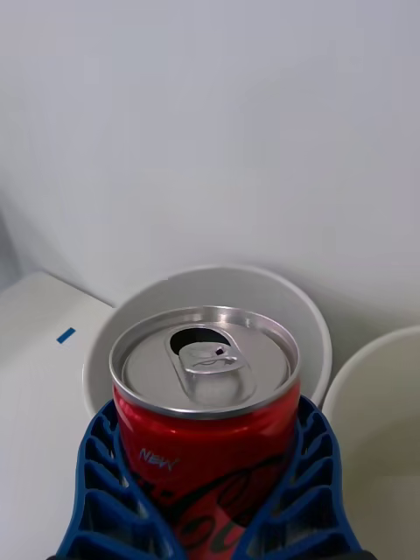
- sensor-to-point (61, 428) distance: 502mm
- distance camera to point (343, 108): 226mm
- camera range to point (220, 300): 381mm
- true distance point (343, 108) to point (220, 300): 220mm
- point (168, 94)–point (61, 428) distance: 467mm
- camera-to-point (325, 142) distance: 247mm
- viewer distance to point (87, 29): 333mm
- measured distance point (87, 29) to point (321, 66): 245mm
